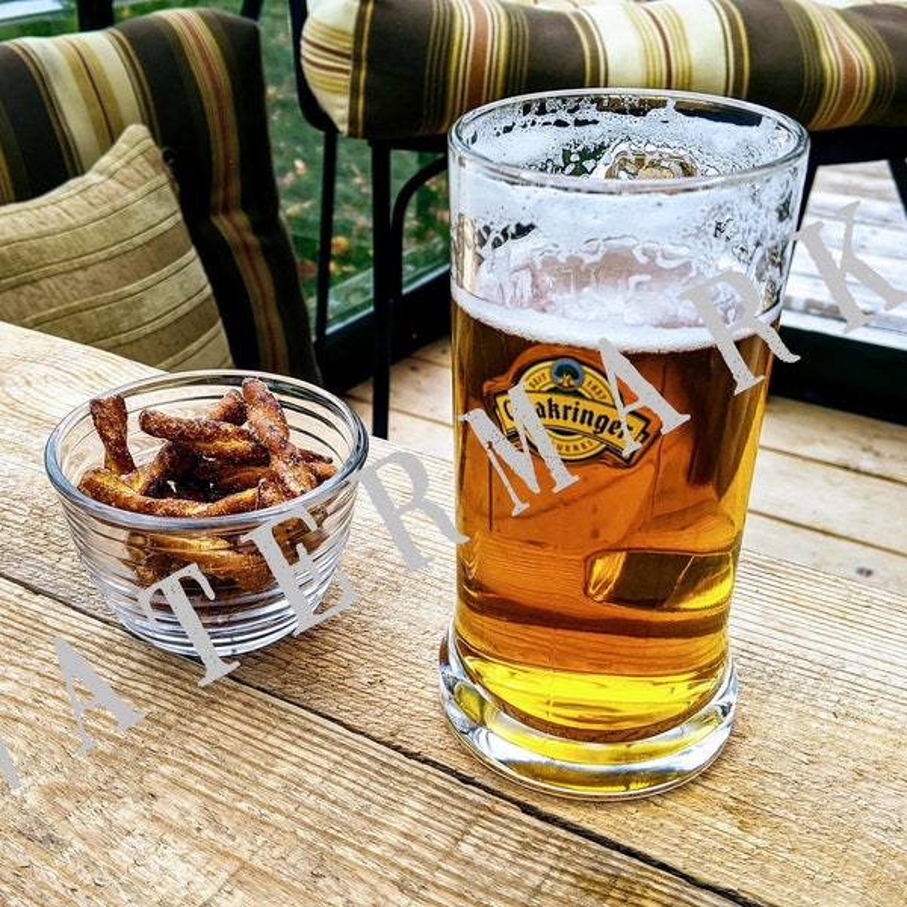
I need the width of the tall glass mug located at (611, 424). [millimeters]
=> Around 74 mm
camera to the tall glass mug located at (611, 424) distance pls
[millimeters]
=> Around 392 mm
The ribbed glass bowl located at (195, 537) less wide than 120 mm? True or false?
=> True
